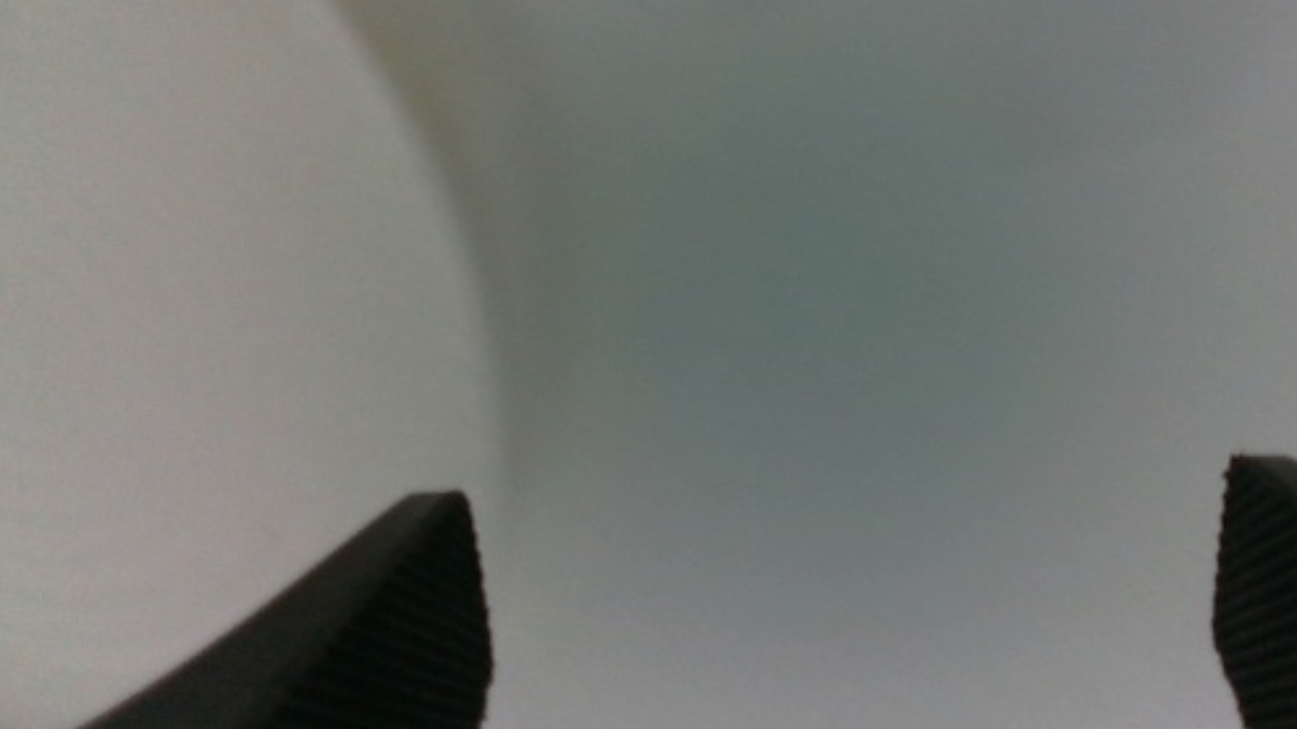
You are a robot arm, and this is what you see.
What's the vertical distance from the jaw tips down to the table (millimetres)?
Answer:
I'd estimate 72 mm.
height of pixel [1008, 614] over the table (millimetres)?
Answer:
It's 0 mm up.
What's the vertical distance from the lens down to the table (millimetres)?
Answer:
The camera is at 182 mm.
